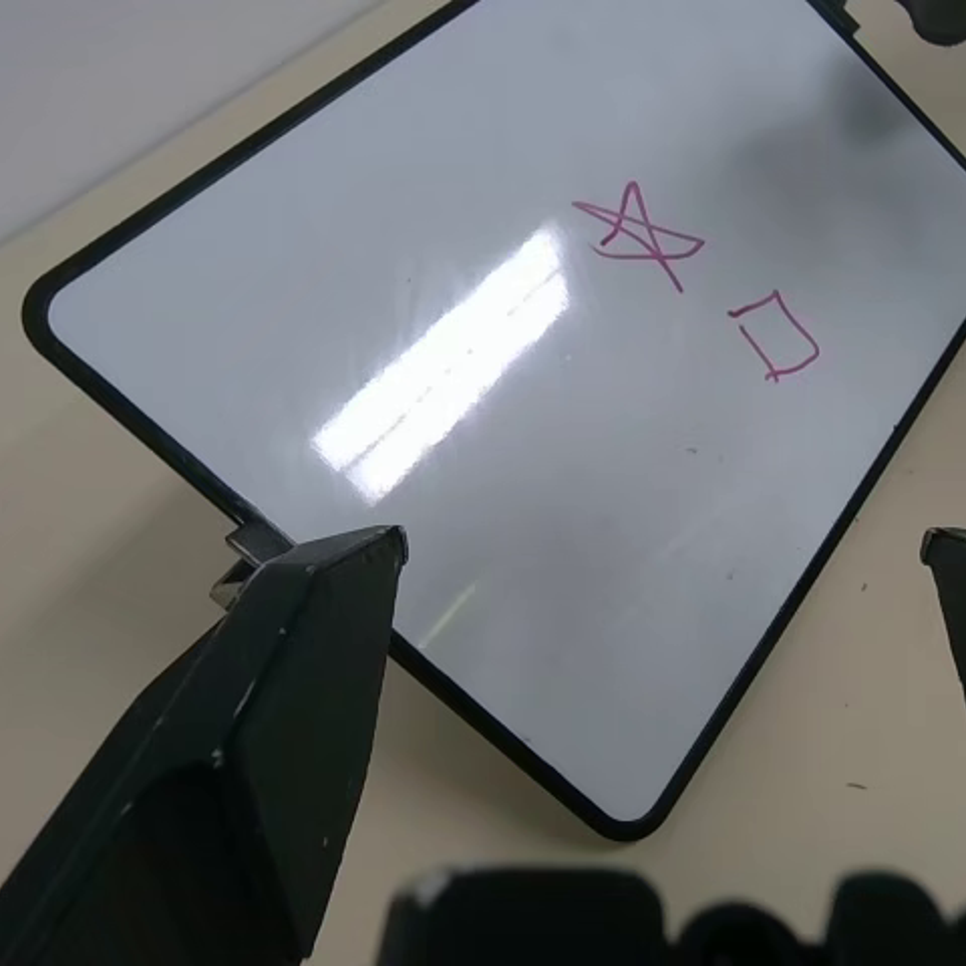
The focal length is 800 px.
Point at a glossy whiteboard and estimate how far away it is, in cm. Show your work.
Location: (592, 300)
Opposite edges: (334, 99), (833, 528)
Size in the image = sqrt((833 - 334)**2 + (528 - 99)**2) = 658 px
True size ~ 18.5 cm
Depth = focal length * true size / size in the image = 800 * 18.5 / 658 = 22.5 cm
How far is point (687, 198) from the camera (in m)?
0.247
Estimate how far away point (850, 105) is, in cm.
28.2
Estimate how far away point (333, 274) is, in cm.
20.1
